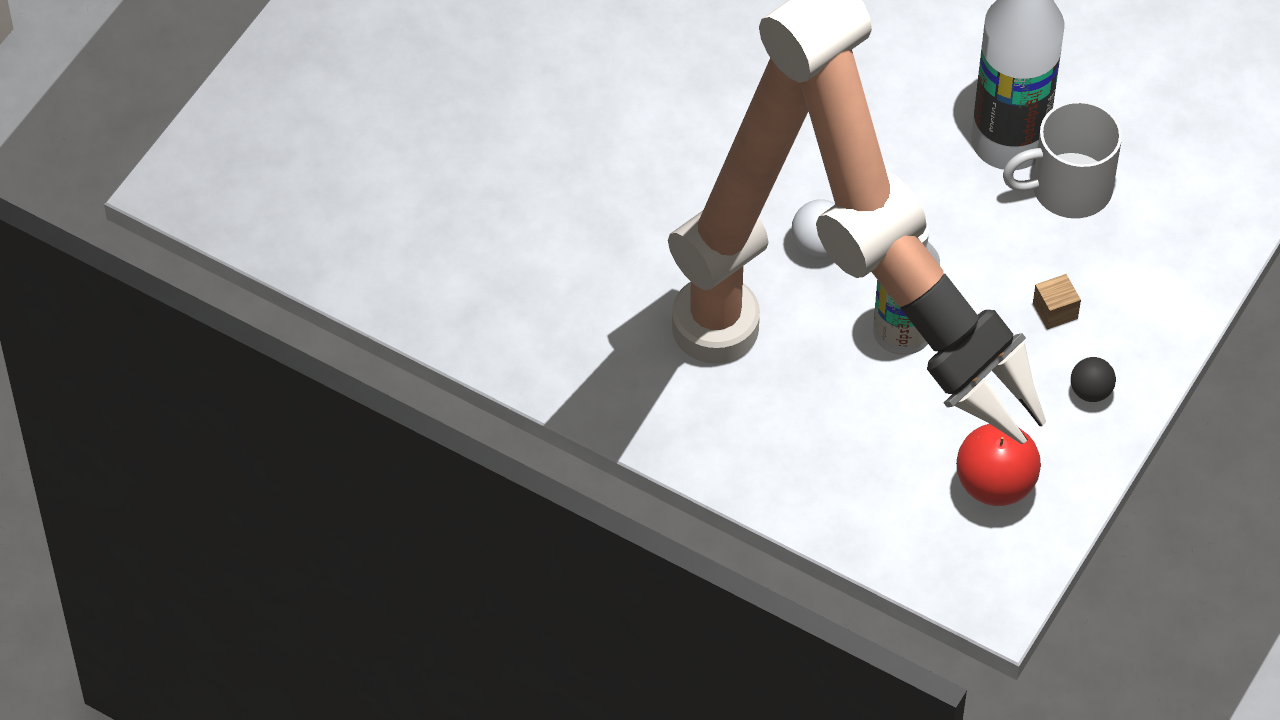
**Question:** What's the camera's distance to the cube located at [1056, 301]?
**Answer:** 13 feet

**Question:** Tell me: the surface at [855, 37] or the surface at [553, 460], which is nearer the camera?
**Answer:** the surface at [855, 37]

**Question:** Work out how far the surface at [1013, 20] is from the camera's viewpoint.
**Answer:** 13 feet

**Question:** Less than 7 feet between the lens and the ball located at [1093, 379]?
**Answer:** no

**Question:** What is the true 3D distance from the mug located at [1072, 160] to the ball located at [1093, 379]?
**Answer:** 1 foot

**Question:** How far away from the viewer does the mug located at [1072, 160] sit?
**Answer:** 13 feet

